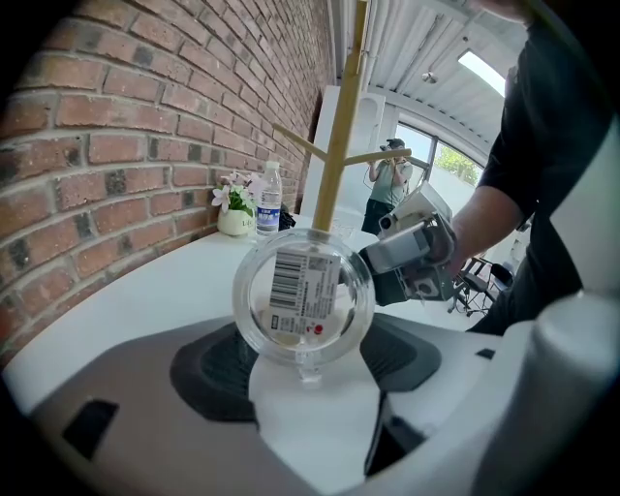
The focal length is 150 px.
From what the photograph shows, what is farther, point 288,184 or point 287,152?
point 288,184

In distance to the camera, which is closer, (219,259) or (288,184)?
(219,259)

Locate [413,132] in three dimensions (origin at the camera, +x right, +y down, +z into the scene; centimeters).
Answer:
(201.3, -219.0, 207.5)

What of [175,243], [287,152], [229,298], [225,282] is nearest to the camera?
[229,298]

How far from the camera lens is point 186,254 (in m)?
0.283

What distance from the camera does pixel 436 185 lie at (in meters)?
2.256

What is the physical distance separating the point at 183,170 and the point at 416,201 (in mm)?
461

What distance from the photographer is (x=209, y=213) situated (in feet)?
1.290

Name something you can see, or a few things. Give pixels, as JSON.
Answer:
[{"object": "clear cup", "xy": [302, 296]}]

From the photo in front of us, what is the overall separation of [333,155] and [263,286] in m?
0.128

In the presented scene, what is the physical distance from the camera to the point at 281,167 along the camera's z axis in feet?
2.755

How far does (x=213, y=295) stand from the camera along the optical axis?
0.209m

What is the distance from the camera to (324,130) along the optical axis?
3.593ft

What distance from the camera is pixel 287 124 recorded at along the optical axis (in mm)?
709

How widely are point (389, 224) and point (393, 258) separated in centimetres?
10.9

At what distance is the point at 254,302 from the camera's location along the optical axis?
63 millimetres

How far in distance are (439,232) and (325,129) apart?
4.558ft

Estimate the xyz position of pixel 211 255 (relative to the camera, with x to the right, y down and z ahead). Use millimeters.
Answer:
(-233, 26, 309)
